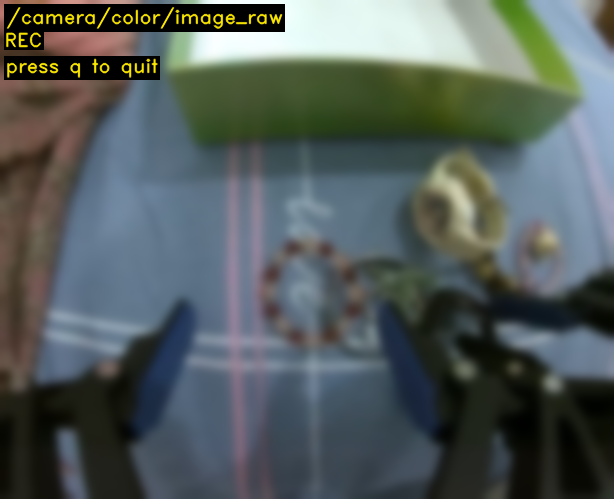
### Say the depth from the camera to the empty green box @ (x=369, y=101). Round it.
Approx. 7 inches.

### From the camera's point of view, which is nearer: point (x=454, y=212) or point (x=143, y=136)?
Point (x=454, y=212).

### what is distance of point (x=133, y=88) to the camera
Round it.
Approx. 8 inches.

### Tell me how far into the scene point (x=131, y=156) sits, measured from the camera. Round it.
Approx. 7 inches.

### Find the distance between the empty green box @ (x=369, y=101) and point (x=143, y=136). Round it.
Approx. 6 inches.

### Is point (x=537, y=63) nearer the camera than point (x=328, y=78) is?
Nope.

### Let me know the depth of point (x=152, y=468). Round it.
Approx. 6 inches.

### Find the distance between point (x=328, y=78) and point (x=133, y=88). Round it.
Approx. 6 inches.

